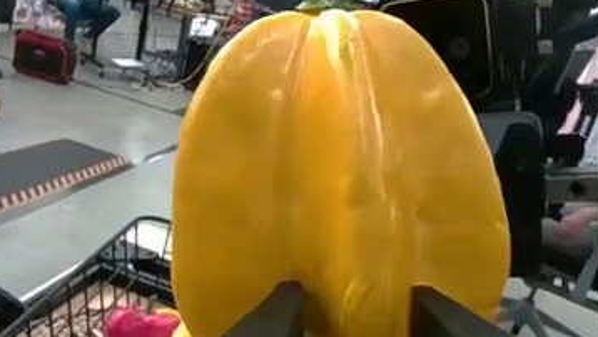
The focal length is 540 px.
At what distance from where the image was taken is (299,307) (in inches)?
3.60

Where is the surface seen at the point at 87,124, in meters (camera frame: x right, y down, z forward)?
(-1.484, -0.305, 3.891)

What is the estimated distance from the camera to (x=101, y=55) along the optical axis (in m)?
5.430

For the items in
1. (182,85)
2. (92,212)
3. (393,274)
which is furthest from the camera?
(182,85)

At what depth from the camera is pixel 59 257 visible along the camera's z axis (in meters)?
2.195

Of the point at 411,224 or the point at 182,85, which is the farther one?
the point at 182,85

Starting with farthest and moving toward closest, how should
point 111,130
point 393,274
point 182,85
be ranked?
point 182,85, point 111,130, point 393,274

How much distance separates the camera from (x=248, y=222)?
0.346 feet

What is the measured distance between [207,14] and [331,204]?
5.531m

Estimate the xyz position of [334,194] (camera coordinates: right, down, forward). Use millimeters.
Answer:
(7, 5, 98)

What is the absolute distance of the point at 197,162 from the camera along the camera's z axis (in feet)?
0.354

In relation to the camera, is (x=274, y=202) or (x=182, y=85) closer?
(x=274, y=202)

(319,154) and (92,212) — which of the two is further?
(92,212)

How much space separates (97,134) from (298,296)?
390.6 centimetres

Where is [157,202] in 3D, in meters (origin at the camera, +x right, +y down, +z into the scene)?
(-0.754, 0.187, 2.921)

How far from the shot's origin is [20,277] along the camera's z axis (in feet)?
6.553

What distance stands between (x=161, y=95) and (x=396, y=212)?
17.168 feet

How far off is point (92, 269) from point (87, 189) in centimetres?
237.4

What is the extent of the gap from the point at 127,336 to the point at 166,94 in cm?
496.2

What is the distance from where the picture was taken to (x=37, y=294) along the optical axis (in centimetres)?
58.4

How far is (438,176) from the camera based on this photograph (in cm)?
10.5

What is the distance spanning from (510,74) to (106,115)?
4236 millimetres

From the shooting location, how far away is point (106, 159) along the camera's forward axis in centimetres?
334.7
